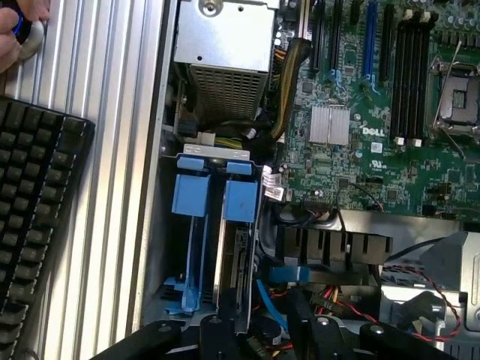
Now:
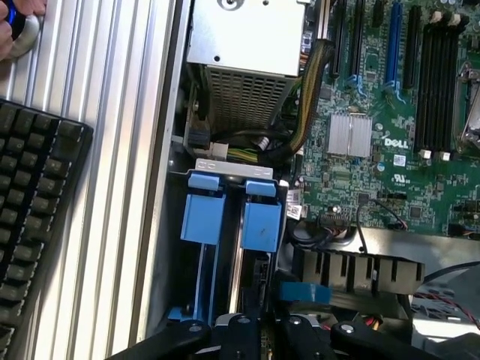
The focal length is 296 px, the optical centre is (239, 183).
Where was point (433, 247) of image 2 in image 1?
[409, 226]
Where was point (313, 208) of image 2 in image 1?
[297, 192]
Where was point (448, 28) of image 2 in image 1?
[419, 24]
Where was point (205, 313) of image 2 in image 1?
[197, 280]
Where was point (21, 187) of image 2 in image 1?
[31, 177]
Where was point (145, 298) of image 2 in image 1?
[142, 260]
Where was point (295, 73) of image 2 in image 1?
[266, 69]
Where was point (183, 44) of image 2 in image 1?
[170, 46]
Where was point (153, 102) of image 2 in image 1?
[149, 98]
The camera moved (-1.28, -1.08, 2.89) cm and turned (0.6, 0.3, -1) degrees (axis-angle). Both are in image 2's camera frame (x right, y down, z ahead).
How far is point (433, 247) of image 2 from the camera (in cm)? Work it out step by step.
Same point in image 1: (409, 226)
Lens distortion: small
With the camera's turn undone = (409, 226) rotated by (-0.6, -0.3, 1) degrees = (406, 232)
Shift in x = 406 - 433 = -27 px
Pixels from centre = 406 - 239 = 167 px
Depth = (focal length * move right - pixels from centre * move ahead) / shift = (296 * (-1.28) - 167 * 2.89) / (-27) = (-378.88 - 482.63) / (-27) = -861.51 / (-27) = 31.9 cm
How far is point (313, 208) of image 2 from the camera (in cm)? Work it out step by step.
Same point in image 1: (297, 192)
Lens distortion: small
With the camera's turn undone = (297, 192) rotated by (-0.6, -0.3, 1) degrees = (295, 196)
Shift in x = 295 - 313 = -18 px
Pixels from centre = 295 - 239 = 56 px
Depth = (focal length * move right - pixels from centre * move ahead) / shift = (296 * (-1.28) - 56 * 2.89) / (-18) = (-378.88 - 161.84) / (-18) = -540.72 / (-18) = 30.0 cm
